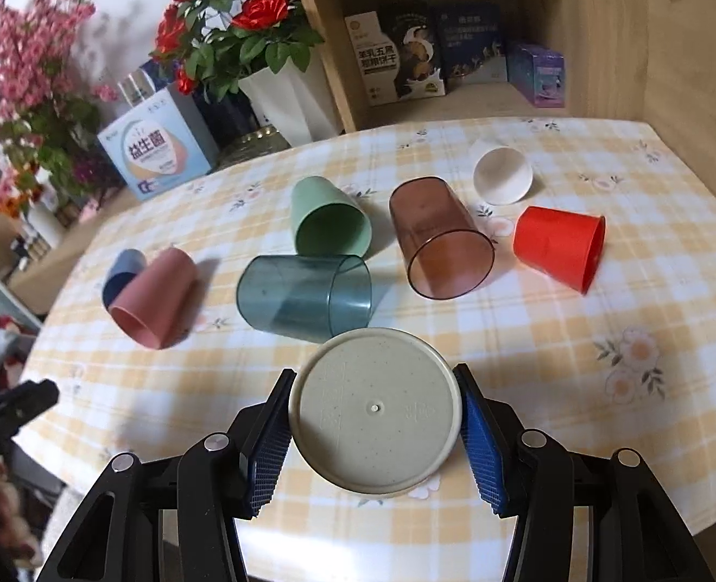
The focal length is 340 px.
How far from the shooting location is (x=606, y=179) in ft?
1.021

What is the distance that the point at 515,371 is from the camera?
212 mm

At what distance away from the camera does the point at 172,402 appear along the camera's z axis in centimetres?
27.3

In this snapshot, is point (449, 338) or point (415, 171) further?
point (415, 171)

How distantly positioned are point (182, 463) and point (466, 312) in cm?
23.0

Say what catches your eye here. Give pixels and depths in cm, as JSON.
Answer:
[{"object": "beige speckled cup", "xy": [372, 413], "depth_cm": 9.4}]

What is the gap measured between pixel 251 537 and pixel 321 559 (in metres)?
0.054

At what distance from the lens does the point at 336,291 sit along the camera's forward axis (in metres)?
0.257

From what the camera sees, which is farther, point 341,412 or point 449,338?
point 449,338

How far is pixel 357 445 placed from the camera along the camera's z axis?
8.9 cm

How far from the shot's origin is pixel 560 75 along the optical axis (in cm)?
44.6

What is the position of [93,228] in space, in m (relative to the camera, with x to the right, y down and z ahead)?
(-0.847, -0.202, 0.814)

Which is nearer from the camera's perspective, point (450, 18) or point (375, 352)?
point (375, 352)

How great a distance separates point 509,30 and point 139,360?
0.917 m

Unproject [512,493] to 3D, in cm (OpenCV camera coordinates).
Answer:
(3.4, 4.5, 5.9)

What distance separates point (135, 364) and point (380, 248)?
1.002 feet

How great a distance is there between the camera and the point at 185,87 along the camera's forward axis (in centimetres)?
43.9

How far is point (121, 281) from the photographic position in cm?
34.4
